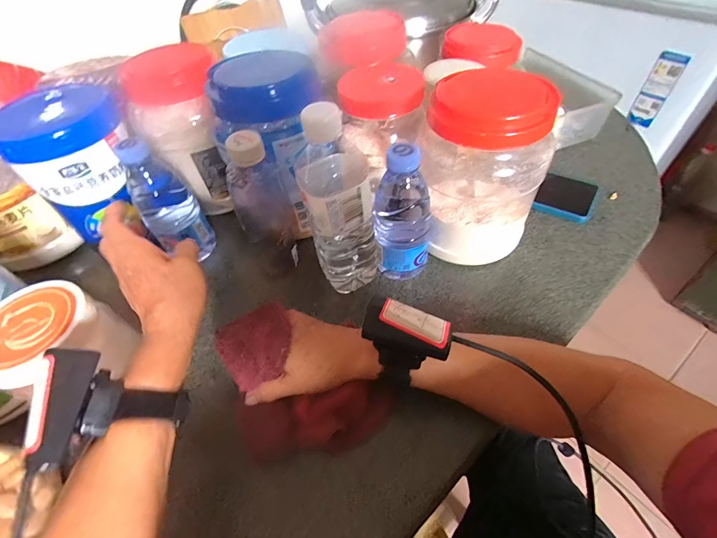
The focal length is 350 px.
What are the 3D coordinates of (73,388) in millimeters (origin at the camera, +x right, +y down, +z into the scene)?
(-180, 76, 222)

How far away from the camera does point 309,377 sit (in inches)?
12.03

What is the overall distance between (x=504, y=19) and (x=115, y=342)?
1405 mm

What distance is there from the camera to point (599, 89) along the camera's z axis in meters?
0.591

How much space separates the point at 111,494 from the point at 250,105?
345 millimetres

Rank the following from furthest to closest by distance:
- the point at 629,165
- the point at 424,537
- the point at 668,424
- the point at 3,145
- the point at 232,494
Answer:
the point at 424,537 → the point at 629,165 → the point at 3,145 → the point at 232,494 → the point at 668,424

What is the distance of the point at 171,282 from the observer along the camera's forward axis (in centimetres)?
28.9

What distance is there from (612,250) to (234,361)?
1.464 ft

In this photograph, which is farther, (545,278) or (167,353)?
(545,278)

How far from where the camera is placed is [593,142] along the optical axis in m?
0.546

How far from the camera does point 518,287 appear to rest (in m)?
0.406

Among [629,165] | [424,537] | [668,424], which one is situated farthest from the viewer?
[424,537]

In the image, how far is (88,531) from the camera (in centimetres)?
19.1

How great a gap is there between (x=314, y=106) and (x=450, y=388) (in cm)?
25.9

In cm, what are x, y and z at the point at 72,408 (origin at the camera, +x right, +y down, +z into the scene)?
(-17.8, 8.7, 21.9)

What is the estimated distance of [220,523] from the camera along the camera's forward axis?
0.944ft

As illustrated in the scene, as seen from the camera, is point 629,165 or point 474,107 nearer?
point 474,107

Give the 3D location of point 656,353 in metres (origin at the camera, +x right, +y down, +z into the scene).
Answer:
(1.126, 0.318, 1.327)

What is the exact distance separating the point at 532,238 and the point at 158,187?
1.496ft

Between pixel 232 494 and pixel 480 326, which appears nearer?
pixel 232 494

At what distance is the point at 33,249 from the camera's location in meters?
0.458

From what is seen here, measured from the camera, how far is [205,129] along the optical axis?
0.432m

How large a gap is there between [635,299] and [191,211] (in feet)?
4.854
